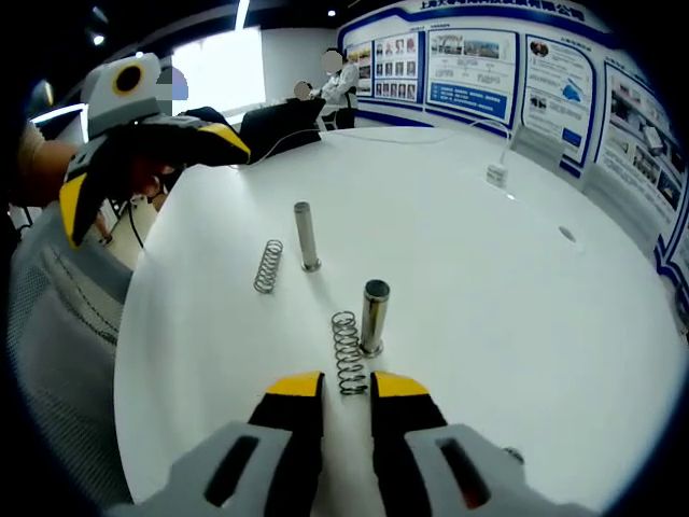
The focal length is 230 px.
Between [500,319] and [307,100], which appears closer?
[500,319]

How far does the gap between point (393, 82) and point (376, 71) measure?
0.48 metres

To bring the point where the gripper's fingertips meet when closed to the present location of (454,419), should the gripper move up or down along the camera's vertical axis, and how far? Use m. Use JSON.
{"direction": "down", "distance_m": 0.026}

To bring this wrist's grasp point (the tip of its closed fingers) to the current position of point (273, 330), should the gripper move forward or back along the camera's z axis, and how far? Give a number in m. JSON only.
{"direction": "forward", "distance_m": 0.020}

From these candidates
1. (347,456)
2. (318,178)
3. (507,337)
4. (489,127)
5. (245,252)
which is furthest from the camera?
(489,127)

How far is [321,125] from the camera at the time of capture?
180.0 centimetres

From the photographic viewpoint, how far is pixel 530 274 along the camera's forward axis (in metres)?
0.18

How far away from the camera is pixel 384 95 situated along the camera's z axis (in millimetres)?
2641

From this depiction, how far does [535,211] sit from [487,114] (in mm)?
2110

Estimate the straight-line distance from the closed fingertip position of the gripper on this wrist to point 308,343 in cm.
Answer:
3.5

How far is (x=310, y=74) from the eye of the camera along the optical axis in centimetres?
311.6

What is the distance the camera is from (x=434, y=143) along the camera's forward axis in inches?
21.46

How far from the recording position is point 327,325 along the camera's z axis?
14.9 cm

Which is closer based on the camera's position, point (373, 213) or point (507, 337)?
point (507, 337)

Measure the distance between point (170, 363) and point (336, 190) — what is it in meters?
0.28

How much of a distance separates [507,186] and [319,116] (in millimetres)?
1902

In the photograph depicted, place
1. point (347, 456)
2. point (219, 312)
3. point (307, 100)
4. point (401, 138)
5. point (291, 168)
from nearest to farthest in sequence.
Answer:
point (347, 456)
point (219, 312)
point (291, 168)
point (307, 100)
point (401, 138)

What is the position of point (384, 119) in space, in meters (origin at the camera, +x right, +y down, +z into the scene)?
(0.561, -2.245, 2.909)

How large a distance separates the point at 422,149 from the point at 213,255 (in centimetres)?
50.5

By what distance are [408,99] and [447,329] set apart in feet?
10.49

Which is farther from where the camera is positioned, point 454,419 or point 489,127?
point 489,127

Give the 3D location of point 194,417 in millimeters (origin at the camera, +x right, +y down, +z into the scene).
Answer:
(-96, 95, 93)

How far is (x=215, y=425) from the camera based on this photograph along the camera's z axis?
93mm

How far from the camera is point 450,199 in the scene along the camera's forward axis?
282 mm

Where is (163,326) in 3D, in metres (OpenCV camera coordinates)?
(-0.156, 0.051, 0.139)

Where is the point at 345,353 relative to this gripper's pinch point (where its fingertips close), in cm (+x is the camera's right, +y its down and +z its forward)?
(-0.6, -0.7, 0.8)

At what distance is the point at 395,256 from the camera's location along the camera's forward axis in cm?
19.7
